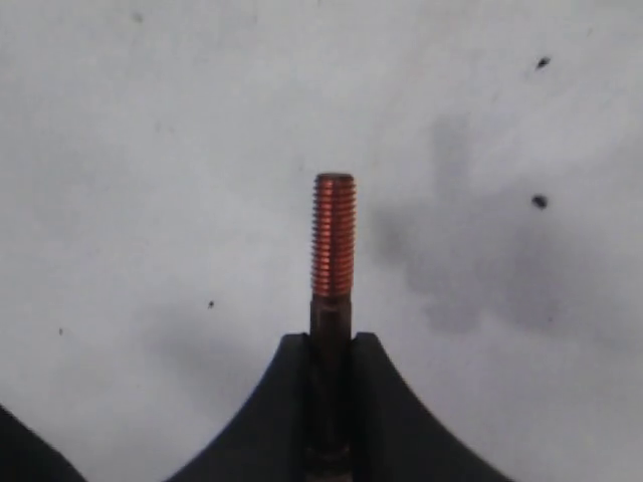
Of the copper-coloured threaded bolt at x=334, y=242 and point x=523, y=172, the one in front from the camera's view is the copper-coloured threaded bolt at x=334, y=242.
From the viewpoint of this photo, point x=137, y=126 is 0.173 meters away.
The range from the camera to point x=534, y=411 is 0.196 meters.
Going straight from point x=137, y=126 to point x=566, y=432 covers 0.201 meters.
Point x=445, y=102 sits 0.154 meters from the camera.
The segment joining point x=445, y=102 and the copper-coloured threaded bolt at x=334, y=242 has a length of 0.075 meters.
